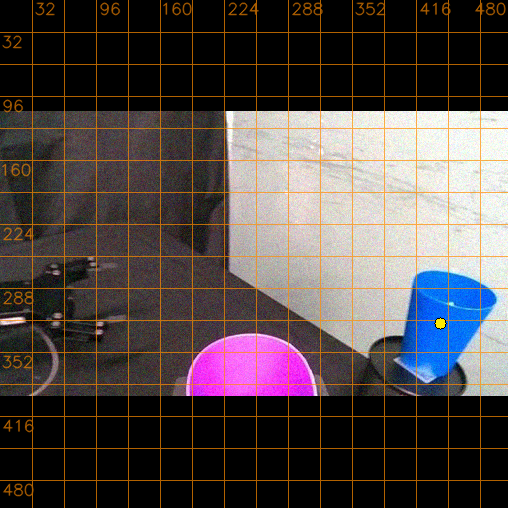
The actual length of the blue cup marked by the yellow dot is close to 98 mm.
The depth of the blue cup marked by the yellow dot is 295 mm.
